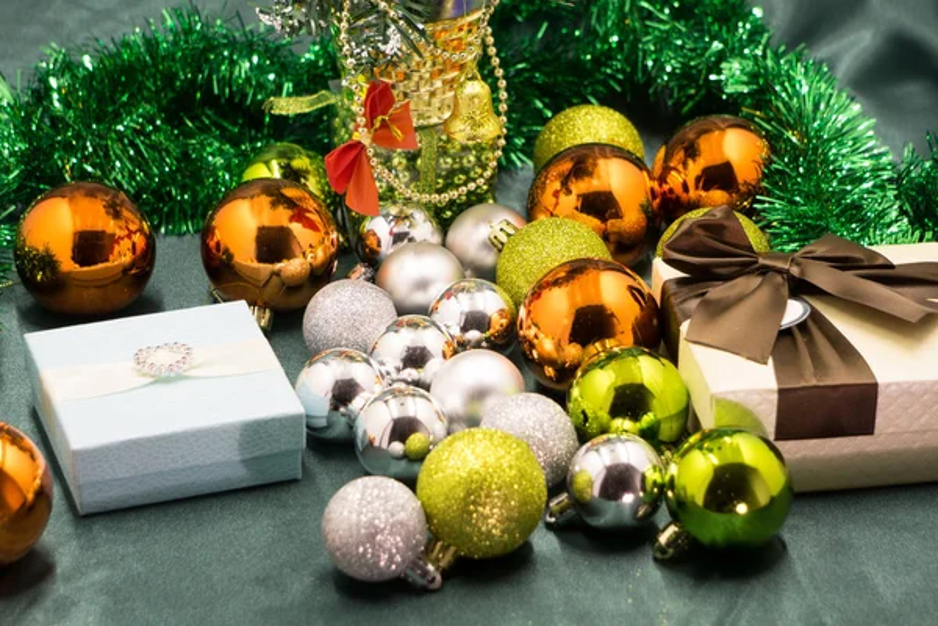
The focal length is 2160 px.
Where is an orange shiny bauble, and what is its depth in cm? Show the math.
Location: (583, 316)
Edges: (521, 346), (646, 287)
Span in the image = √((646 − 521)² + (346 − 287)²) = 138 px
Real span ≈ 5.8 cm
Depth = focal length × real span / span in the image = 2160 × 5.8 / 138 = 90.8 cm
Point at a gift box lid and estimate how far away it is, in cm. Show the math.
Location: (163, 406)
Edges: (38, 399), (294, 393)
Span in the image = √((294 − 38)² + (399 − 393)²) = 256 px
Real span ≈ 10.3 cm
Depth = focal length × real span / span in the image = 2160 × 10.3 / 256 = 86.9 cm
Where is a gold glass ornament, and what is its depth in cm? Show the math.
Location: (269, 244)
Edges: (202, 243), (336, 248)
Span in the image = √((336 − 202)² + (248 − 243)²) = 134 px
Real span ≈ 6.1 cm
Depth = focal length × real span / span in the image = 2160 × 6.1 / 134 = 98.3 cm
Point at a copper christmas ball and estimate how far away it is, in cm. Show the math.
Location: (85, 251)
Edges: (16, 241), (155, 259)
Span in the image = √((155 − 16)² + (259 − 241)²) = 140 px
Real span ≈ 6.3 cm
Depth = focal length × real span / span in the image = 2160 × 6.3 / 140 = 97.2 cm
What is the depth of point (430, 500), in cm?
81.7
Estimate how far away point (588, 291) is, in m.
0.91
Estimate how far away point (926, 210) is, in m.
1.02
